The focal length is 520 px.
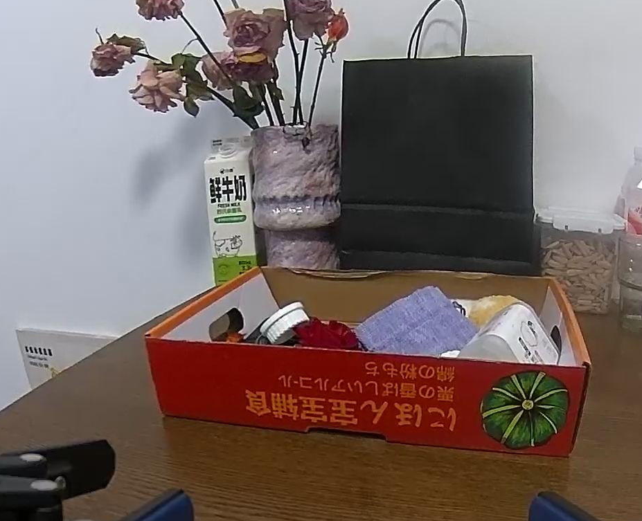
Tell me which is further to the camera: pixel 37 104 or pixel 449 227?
pixel 37 104

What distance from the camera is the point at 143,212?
982 mm

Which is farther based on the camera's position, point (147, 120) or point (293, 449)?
point (147, 120)

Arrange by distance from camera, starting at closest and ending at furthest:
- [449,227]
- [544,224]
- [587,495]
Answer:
[587,495] < [544,224] < [449,227]

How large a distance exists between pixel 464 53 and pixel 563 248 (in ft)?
1.053

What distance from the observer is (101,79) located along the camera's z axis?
3.150ft

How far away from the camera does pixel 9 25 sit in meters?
1.046

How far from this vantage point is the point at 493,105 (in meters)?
0.592

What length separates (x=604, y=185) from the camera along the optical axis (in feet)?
2.144

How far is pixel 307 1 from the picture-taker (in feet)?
1.920

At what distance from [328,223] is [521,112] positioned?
0.301 metres

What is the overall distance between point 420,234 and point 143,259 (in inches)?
23.49

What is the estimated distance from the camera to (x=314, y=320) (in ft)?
1.384

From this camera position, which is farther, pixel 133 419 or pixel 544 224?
pixel 544 224

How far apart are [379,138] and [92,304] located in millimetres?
778

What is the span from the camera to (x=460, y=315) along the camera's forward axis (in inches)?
16.79

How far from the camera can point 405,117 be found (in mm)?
647

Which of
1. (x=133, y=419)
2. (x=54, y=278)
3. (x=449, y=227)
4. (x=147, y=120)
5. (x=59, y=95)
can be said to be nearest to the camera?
(x=133, y=419)

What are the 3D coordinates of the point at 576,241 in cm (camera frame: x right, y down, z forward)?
(31.3, -3.6, 58.6)

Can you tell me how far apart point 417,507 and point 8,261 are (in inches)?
51.31

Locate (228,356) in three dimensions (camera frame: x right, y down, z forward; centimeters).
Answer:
(-6.8, 6.8, 36.5)

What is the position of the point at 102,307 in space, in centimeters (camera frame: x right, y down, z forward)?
(-49.2, 8.7, 108.8)

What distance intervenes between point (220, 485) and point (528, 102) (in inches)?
20.89
